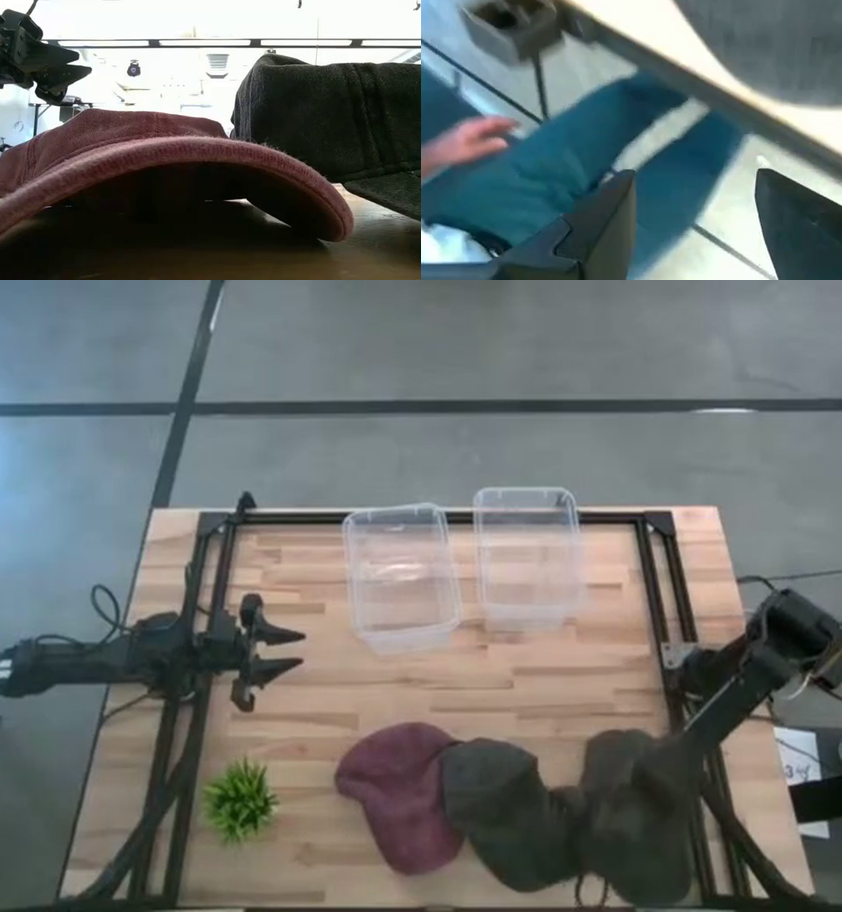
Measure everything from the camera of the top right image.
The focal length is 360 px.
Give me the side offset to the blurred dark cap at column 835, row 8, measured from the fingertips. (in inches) Approximately 2.1 in to the right.
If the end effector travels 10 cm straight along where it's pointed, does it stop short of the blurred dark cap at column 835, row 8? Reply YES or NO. NO
